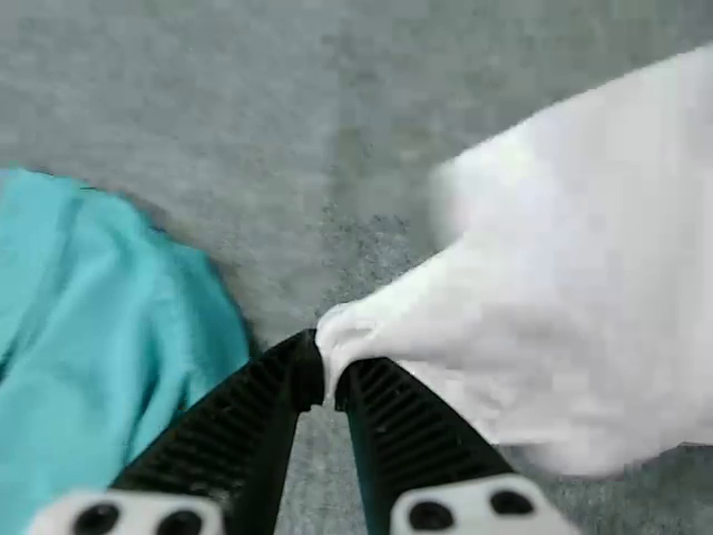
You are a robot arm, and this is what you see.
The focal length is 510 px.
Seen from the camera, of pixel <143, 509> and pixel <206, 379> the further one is pixel <206, 379>.
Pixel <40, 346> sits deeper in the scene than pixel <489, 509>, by 19cm.
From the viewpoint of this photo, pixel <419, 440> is 9cm away.
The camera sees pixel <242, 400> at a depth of 10cm.
